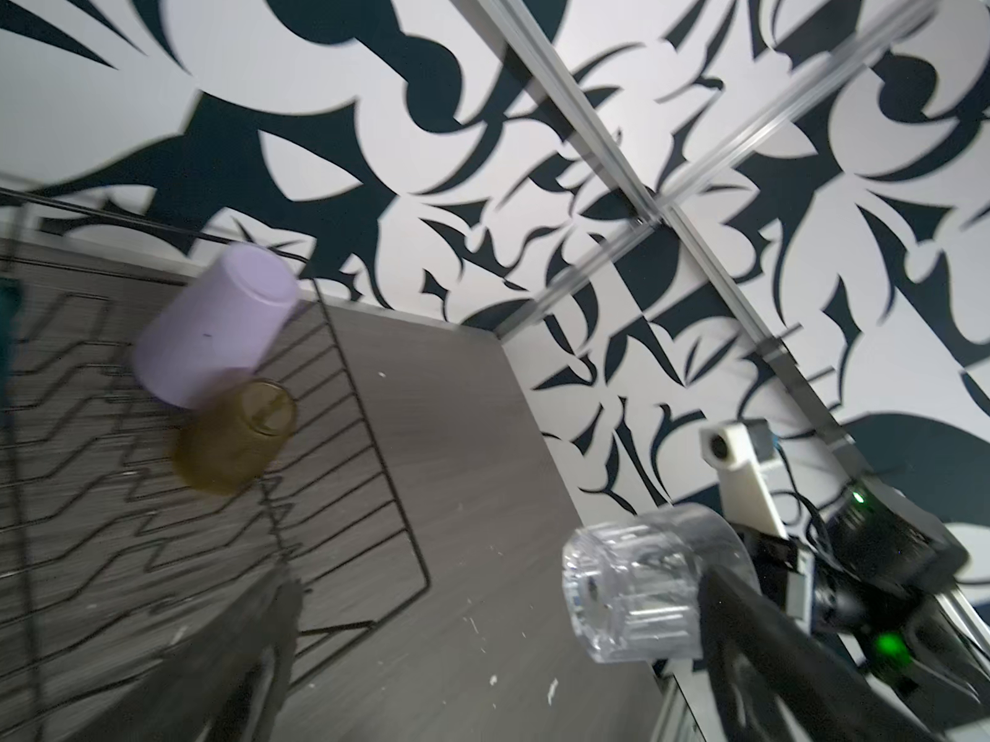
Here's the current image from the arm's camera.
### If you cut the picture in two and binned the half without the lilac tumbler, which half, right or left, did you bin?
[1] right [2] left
[1]

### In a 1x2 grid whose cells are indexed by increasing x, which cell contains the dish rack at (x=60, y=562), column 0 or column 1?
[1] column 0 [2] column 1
[1]

